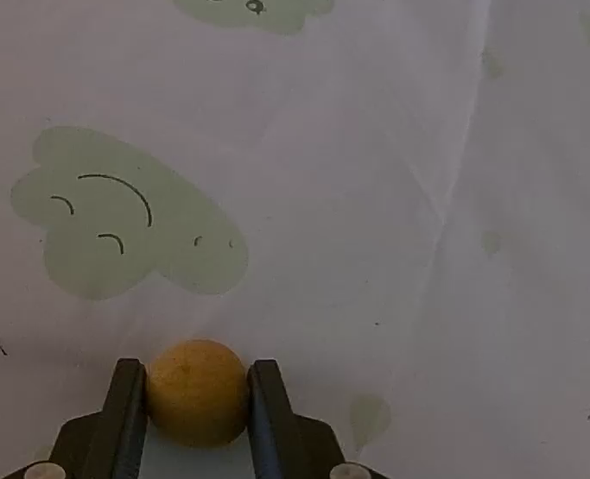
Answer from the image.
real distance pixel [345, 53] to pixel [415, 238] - 3 in
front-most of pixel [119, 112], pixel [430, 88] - pixel [119, 112]
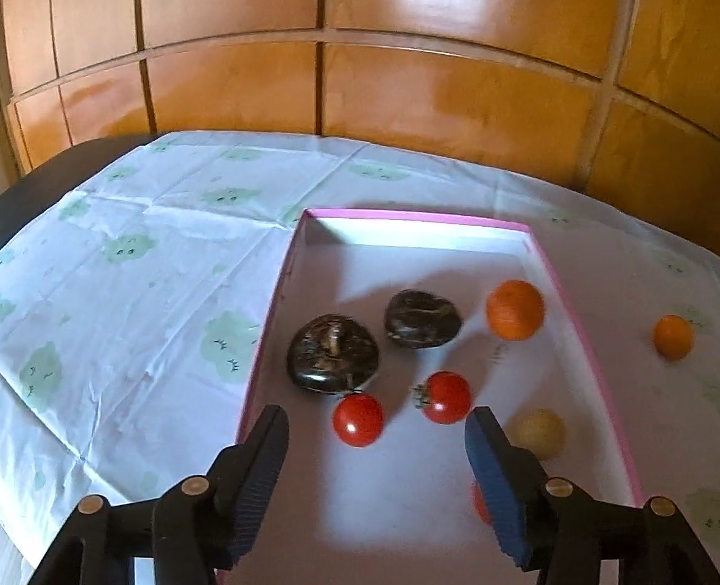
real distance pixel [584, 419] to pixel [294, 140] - 19 in
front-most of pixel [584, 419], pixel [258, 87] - pixel [584, 419]
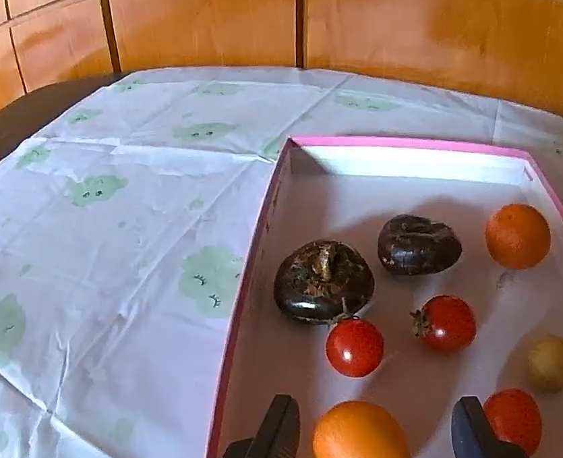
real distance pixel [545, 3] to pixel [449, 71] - 6 in
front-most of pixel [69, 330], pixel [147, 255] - pixel [69, 330]
